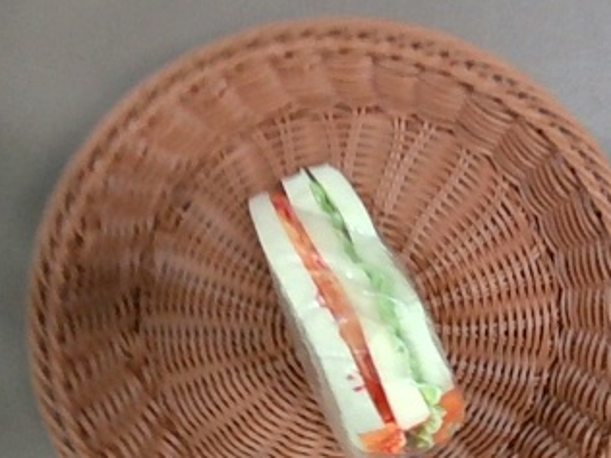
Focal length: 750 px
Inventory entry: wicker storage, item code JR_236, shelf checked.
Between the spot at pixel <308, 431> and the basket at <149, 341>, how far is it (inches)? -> 3.8
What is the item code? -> JR_236
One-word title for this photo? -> Lunch
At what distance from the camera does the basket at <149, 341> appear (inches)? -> 16.0
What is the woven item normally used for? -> Holding or serving things
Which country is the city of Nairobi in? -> Kenya
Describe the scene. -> A wrapped sandwich with white bread and red, orange and green fillings lies in a round, brown woven basket. The basket sits on a plain grey surface.
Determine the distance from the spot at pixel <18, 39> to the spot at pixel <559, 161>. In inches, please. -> 11.1
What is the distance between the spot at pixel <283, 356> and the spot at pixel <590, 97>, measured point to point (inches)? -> 8.1
